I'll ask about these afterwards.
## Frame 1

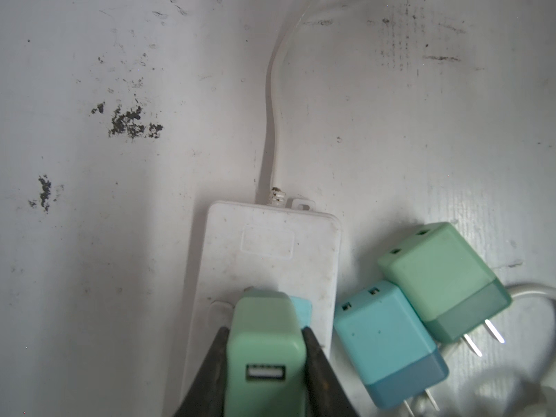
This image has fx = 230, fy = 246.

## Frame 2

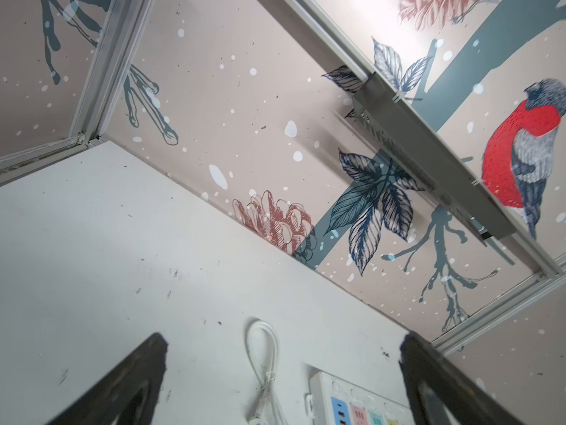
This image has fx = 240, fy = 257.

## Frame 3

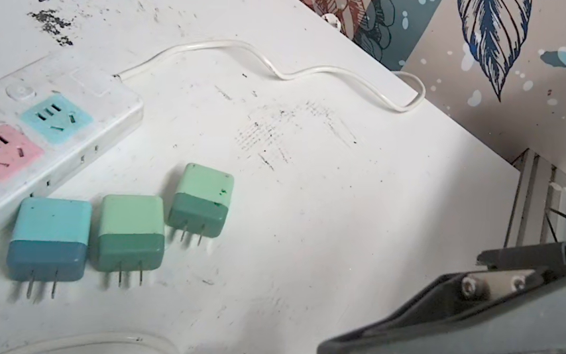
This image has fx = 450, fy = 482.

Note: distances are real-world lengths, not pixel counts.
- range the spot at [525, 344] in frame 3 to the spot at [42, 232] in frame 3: 29.7 centimetres.
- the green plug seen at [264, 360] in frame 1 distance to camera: 7.3 centimetres.
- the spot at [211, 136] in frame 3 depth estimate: 43.5 centimetres.
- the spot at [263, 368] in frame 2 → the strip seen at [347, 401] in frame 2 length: 14.6 centimetres.
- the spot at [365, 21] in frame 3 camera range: 63.9 centimetres.
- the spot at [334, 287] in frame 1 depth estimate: 12.5 centimetres.
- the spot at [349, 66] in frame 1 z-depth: 16.5 centimetres.
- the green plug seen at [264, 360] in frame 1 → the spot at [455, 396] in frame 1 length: 13.8 centimetres.
